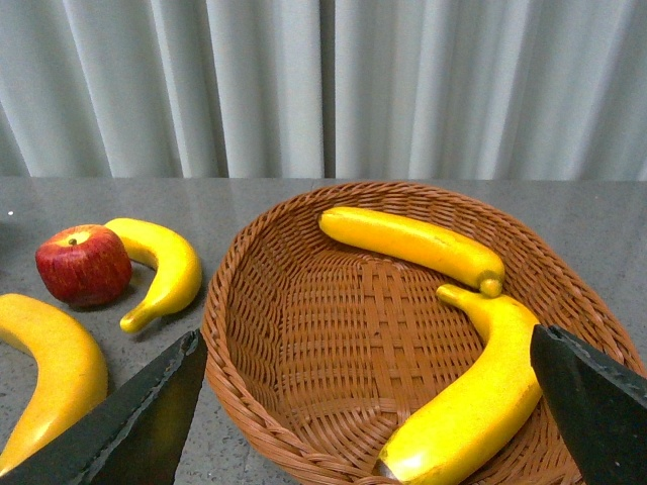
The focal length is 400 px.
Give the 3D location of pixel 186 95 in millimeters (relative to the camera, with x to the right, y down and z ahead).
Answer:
(-204, -225, 593)

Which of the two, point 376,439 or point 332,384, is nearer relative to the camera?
point 376,439

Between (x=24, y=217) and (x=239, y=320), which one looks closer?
(x=239, y=320)

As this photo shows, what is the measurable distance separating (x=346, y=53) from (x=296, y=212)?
0.941 ft

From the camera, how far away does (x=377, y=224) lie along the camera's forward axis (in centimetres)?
38.7

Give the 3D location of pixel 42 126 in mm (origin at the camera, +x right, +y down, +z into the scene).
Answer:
(-448, -192, 635)

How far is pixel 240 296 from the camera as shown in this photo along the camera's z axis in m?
0.293

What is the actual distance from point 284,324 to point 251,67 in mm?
428

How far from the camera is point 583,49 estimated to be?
56.0cm

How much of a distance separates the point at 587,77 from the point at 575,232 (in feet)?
0.860

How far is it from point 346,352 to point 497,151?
0.466 m

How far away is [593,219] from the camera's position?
19.70 inches

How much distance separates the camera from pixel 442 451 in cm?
18.8

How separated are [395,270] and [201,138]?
40.8 cm

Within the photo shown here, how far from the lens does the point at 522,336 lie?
0.254 m

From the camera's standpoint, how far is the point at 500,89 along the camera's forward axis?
0.580m

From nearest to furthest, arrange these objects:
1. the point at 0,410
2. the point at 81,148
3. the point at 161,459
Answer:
the point at 161,459 → the point at 0,410 → the point at 81,148

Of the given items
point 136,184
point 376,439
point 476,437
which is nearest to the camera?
point 476,437

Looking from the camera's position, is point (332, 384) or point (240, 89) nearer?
point (332, 384)

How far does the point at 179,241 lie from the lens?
39.1cm

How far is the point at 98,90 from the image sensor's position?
23.27 inches

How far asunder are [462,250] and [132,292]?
304 mm

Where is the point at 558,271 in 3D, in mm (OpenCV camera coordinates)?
(171, 17, 292)
